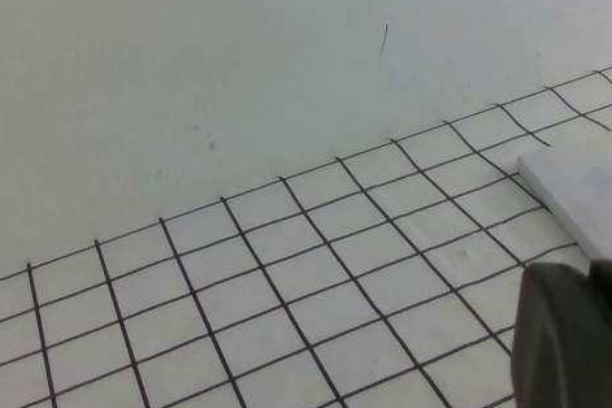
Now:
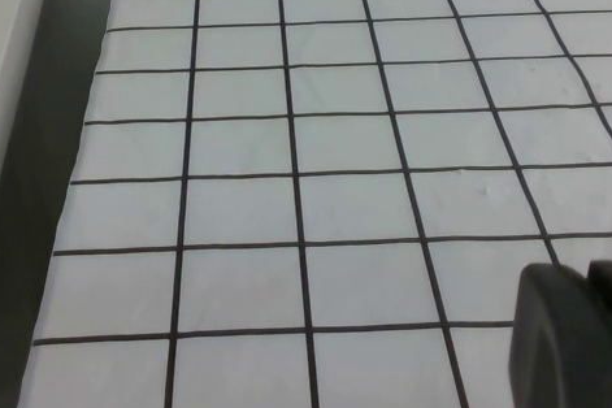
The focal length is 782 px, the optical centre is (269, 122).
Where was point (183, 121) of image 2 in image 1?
out of view
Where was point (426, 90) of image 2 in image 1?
out of view
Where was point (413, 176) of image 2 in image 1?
out of view
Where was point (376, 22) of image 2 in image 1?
out of view
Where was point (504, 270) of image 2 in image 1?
out of view
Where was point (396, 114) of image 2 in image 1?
out of view
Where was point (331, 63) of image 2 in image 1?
out of view
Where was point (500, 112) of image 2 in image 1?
out of view
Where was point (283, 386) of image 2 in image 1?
out of view
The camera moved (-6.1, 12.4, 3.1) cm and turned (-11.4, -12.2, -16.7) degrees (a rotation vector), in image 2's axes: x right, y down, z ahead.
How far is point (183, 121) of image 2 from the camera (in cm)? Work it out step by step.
In image 1: out of view, so can't triangulate
Estimated depth: about 40.1 cm
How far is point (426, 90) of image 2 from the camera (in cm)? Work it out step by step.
In image 1: out of view, so can't triangulate
Estimated depth: about 41.6 cm
